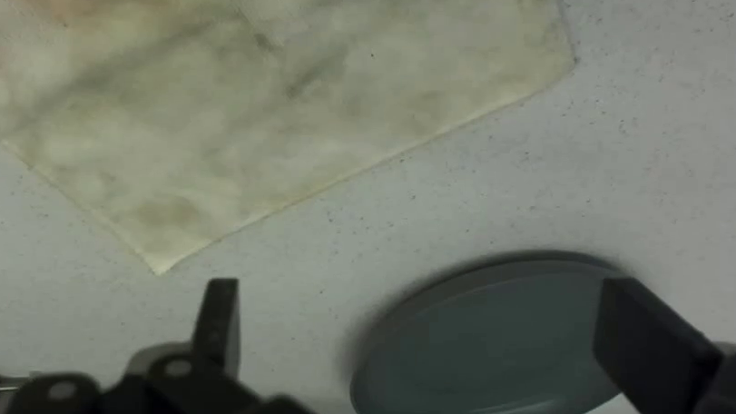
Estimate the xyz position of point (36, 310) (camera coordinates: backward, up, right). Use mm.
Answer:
(-460, -75, -241)

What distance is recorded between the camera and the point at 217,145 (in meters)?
0.381

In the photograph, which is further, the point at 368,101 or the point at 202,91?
the point at 368,101

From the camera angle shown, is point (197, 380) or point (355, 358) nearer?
point (197, 380)

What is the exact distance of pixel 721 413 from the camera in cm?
10.2

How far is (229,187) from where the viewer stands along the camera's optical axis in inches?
16.05

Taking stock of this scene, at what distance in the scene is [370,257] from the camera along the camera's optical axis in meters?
0.483

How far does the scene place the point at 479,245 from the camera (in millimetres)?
493

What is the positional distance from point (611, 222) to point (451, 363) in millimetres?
186

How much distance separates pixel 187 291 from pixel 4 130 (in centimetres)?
18.0

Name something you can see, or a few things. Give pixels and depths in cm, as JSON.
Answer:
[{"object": "towel", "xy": [248, 86], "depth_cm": 35.5}]

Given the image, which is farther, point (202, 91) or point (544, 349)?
point (544, 349)

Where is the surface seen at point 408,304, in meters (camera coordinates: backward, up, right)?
(-0.528, -0.076, 0.031)

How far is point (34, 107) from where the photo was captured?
33.9 centimetres

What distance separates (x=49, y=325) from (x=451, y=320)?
1.026 feet

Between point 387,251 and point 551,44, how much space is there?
0.180m

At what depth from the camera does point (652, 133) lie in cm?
44.4

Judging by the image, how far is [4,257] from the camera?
41.6 cm
